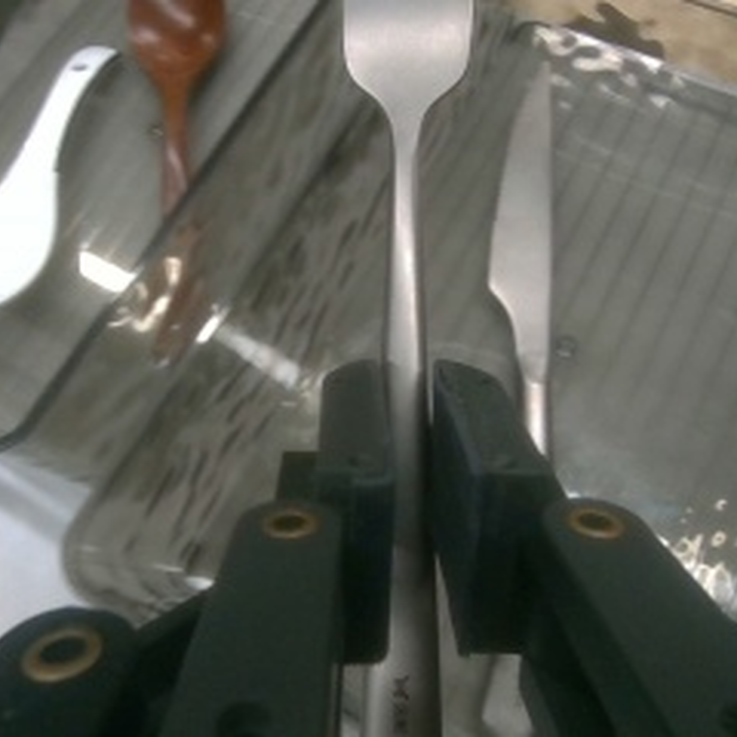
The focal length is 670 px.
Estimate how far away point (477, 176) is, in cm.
25.1
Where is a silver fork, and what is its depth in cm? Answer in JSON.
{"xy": [403, 231], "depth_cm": 9.3}
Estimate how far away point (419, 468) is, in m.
0.085
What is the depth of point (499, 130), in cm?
25.8
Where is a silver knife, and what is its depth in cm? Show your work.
Location: (523, 231)
Edge pixels: (489, 261), (551, 261)
Size in the image = 551 − 489 = 62 px
True size ≈ 2.1 cm
Distance = focal length × true size / size in the image = 670 × 2.1 / 62 = 22.7 cm
